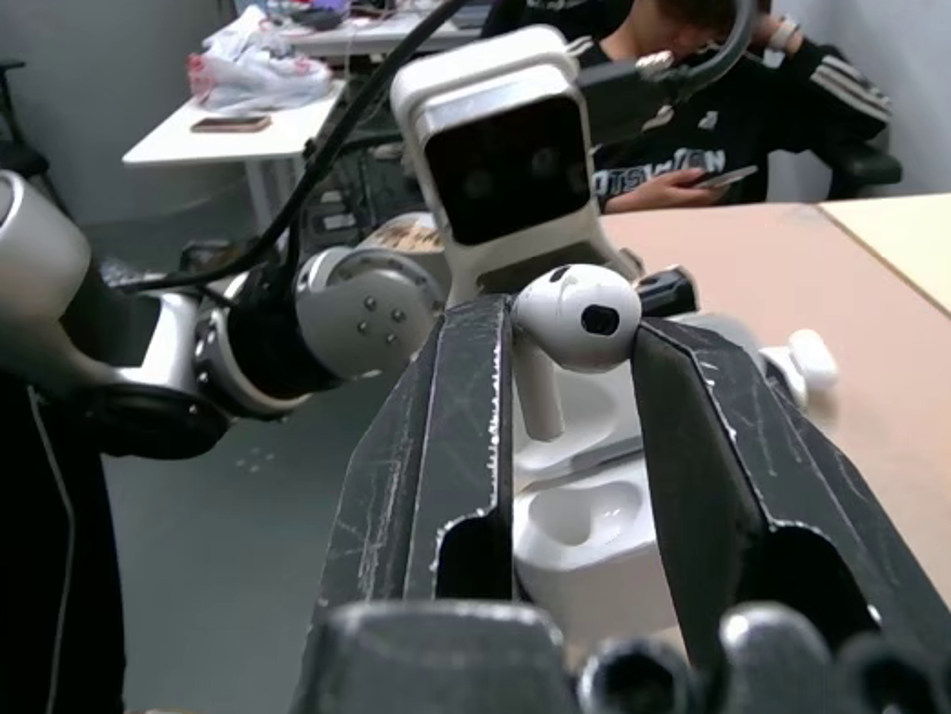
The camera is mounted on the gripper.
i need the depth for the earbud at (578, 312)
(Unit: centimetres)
Around 9.9 cm.
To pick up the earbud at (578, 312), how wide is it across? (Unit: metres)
0.017 m
